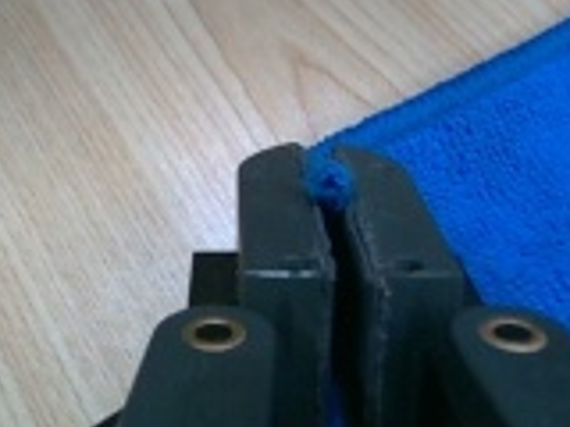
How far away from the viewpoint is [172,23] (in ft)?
0.526

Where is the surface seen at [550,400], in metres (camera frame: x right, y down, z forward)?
(0.021, 0.015, 0.063)

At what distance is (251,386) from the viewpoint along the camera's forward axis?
2.52 inches

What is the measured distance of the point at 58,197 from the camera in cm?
14.1

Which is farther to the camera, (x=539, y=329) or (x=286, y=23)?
(x=286, y=23)

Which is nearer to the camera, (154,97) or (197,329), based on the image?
(197,329)

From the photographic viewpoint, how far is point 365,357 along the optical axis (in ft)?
0.258

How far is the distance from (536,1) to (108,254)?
107 mm

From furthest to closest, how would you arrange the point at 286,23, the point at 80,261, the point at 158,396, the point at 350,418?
1. the point at 286,23
2. the point at 80,261
3. the point at 350,418
4. the point at 158,396

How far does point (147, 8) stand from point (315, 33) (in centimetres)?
3.6

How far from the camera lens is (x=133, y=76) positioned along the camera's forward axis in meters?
0.154

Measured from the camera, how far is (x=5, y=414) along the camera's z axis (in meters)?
0.124

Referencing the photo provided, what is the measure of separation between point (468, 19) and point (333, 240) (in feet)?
0.302

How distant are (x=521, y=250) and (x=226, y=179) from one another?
0.055 metres

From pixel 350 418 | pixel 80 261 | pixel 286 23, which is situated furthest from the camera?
pixel 286 23

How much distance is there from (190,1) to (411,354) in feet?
0.358

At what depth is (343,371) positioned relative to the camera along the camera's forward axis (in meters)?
0.086

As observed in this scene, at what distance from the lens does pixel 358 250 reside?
0.084 meters

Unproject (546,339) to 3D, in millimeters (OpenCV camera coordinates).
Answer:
(24, 11, 72)

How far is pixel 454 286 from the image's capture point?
0.077m

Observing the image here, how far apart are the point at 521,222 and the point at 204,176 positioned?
5.9 centimetres

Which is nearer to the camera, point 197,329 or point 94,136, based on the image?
point 197,329

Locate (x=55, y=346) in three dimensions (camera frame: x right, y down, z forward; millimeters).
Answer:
(-38, 22, 129)
